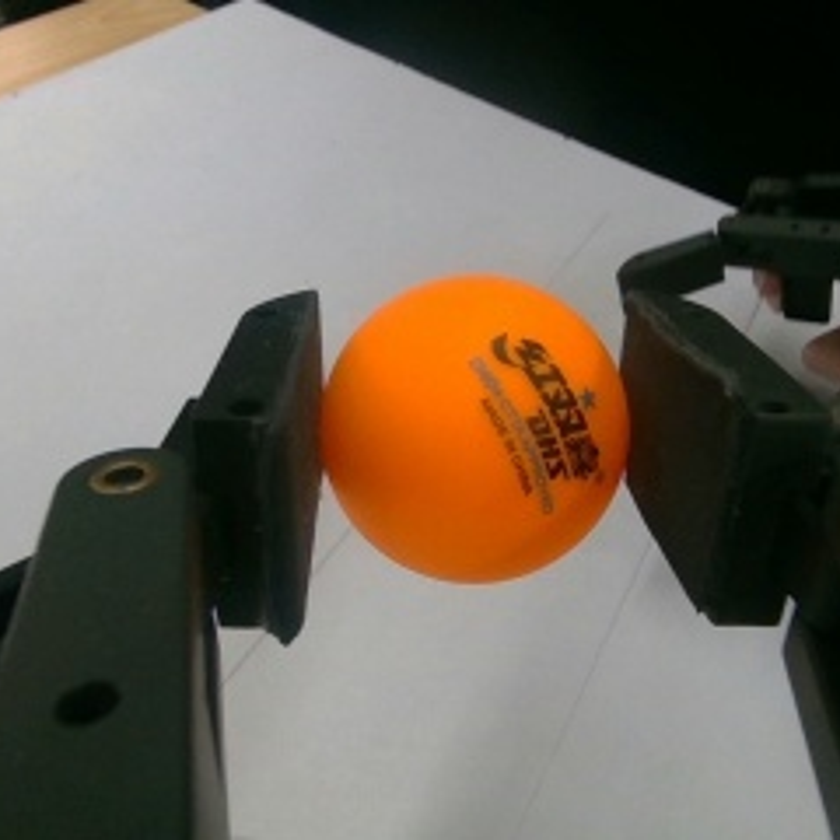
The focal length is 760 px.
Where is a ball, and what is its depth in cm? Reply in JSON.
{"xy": [474, 425], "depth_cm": 9.8}
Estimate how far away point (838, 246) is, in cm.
26.6
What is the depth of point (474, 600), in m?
0.253
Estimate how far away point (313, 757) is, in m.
0.211
